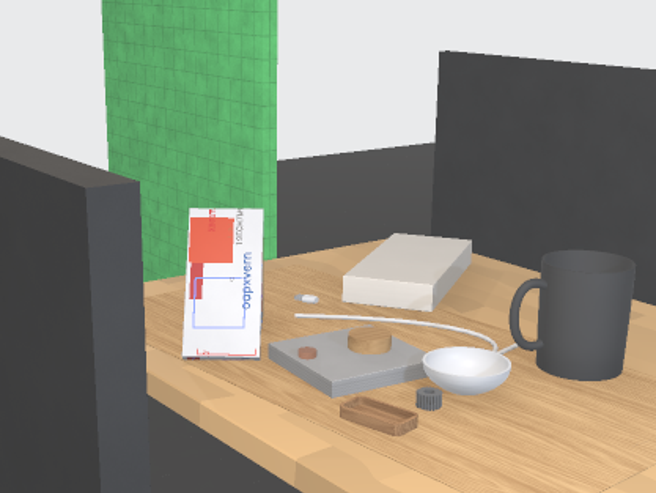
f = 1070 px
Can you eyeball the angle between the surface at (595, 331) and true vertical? approximately 1 degree
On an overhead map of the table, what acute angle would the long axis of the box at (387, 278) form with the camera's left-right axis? approximately 72 degrees
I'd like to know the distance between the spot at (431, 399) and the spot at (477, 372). approximately 10 centimetres
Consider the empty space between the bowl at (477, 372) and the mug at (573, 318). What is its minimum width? approximately 3 centimetres
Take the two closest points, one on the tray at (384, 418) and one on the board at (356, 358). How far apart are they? approximately 3 centimetres
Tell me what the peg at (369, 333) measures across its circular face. approximately 5 centimetres
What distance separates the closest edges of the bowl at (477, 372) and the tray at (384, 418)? approximately 6 centimetres
